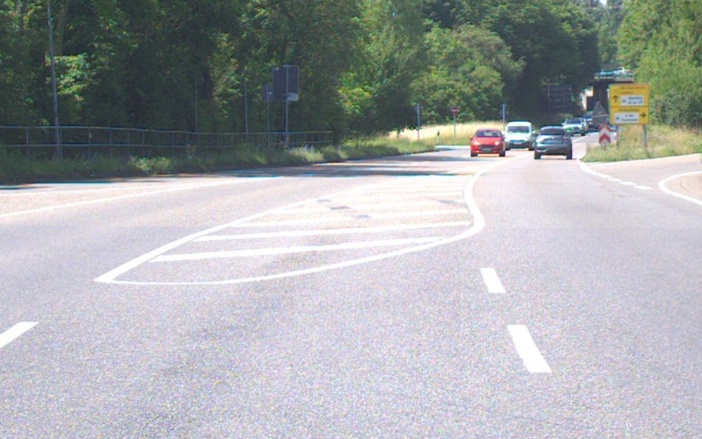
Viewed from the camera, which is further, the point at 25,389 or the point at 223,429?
the point at 25,389

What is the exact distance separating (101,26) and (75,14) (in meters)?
5.60

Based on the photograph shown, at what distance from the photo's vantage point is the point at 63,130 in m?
72.2

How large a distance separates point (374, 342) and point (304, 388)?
2563 mm

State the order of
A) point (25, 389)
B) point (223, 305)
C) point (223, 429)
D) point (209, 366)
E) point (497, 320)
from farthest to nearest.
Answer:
point (223, 305)
point (497, 320)
point (209, 366)
point (25, 389)
point (223, 429)

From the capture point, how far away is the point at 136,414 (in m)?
12.2

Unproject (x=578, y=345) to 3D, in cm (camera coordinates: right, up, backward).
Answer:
(138, -76, -1575)

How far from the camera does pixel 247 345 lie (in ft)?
51.4

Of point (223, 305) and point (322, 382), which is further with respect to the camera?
point (223, 305)

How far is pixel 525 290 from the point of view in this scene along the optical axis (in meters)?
20.5

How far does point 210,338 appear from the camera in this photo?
637 inches

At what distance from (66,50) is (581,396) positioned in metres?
61.1

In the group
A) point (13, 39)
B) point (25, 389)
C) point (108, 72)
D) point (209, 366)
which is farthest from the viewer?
point (108, 72)

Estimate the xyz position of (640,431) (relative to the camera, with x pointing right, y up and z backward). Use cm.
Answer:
(131, -95, -1174)

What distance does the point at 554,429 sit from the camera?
11778mm

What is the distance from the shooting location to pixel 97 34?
77.8 meters

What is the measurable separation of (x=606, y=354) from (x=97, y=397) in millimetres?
3633

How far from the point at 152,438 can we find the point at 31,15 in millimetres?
55426

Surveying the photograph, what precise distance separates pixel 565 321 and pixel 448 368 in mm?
3188

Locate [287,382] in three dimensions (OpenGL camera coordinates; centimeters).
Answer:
(-34, -86, -1372)

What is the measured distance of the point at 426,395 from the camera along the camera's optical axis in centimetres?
1313

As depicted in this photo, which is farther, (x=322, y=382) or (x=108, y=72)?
(x=108, y=72)

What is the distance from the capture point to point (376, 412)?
1247 centimetres
